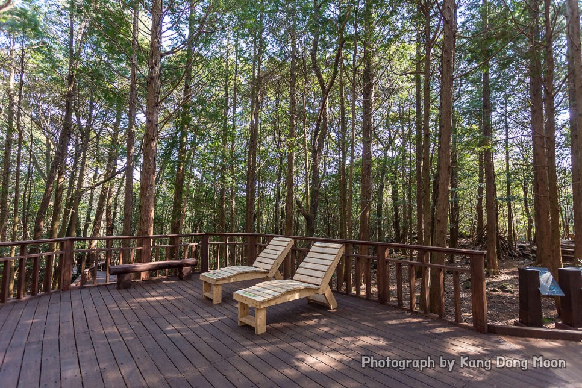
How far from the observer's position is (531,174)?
37.4 feet

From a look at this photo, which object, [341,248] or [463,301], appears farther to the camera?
[463,301]

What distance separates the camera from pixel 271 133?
1276 centimetres

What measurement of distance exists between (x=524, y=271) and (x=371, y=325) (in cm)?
174

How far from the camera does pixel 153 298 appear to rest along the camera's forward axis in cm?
420

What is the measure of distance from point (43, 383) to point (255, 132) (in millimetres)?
8138

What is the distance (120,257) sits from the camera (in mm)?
5148

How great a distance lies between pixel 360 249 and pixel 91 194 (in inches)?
658

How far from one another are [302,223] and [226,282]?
15147 mm

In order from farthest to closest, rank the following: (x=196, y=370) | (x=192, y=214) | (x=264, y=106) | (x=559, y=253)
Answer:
(x=192, y=214)
(x=264, y=106)
(x=559, y=253)
(x=196, y=370)

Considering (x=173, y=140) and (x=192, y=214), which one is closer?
(x=173, y=140)

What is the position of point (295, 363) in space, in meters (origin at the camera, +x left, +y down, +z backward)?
(-0.04, 1.43, -2.33)

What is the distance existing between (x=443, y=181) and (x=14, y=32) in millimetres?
13033

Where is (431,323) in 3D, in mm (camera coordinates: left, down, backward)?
(-1639, 1506, -3217)

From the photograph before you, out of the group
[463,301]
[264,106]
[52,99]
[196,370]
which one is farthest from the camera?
[264,106]

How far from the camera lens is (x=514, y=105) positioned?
41.2 feet

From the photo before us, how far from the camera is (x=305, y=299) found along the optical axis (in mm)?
4293

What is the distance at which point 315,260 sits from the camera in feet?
12.9

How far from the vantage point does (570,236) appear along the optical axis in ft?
43.4

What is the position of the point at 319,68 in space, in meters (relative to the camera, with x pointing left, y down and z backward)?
(-0.91, -4.06, -8.93)

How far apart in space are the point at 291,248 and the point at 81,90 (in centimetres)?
992

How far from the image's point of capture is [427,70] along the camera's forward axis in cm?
543
